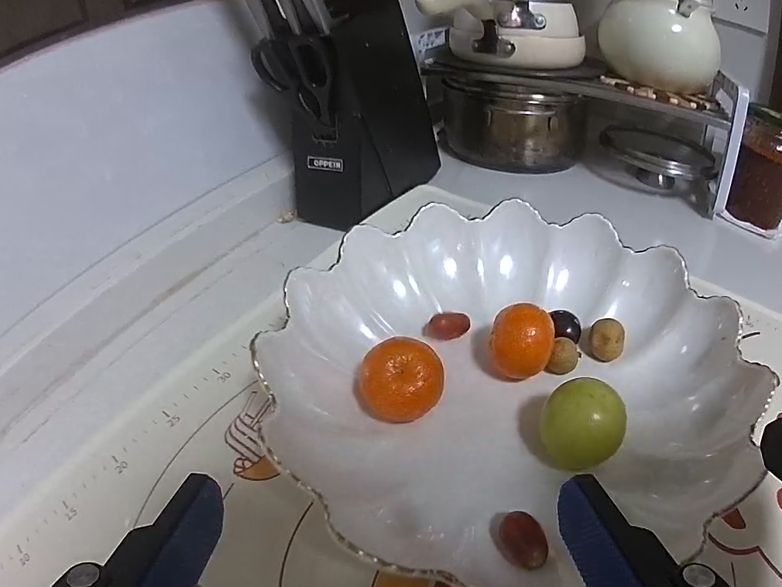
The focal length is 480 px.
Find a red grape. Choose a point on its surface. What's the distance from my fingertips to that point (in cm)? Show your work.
Where the fingertips would meet: pixel (389, 474), depth ~ 13.1 cm
Red grape: pixel (447, 326), depth ~ 31.7 cm
Ahead = object depth - fingertip depth = 31.7 - 13.1 = 18.6 cm
Right of the fingertips ~ 3.8 cm
Down from the fingertips ~ -5.1 cm
Total distance = sqrt(ahead**2 + right**2 + down**2) = sqrt(18.6**2 + 3.8**2 + (-5.1)**2) = 19.7 cm
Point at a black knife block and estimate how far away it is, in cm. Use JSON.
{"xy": [358, 111], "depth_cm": 38.2}
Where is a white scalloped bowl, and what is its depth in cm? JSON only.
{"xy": [497, 259], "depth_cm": 34.1}
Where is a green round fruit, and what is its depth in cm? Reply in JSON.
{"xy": [582, 423], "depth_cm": 22.2}
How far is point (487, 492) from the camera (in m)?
0.24
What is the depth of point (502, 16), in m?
0.44
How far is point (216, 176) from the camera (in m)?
0.42
